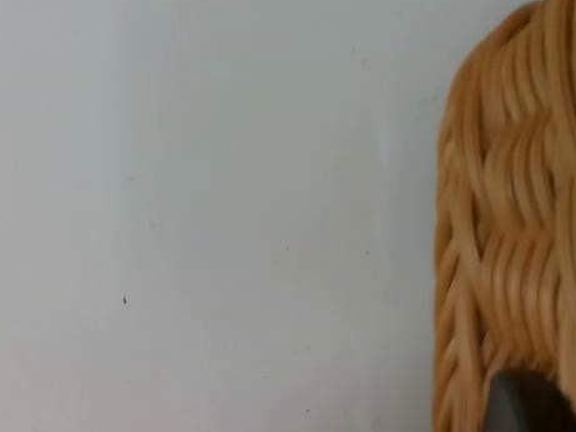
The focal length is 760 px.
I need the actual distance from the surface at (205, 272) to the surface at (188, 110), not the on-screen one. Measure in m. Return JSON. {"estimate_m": 0.035}
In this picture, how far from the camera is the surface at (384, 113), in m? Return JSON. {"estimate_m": 0.179}
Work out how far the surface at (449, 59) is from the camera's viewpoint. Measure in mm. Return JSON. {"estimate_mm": 182}
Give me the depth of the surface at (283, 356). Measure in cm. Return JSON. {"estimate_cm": 17.1}
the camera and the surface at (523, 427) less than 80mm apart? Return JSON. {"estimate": false}
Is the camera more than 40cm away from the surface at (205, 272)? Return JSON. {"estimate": false}
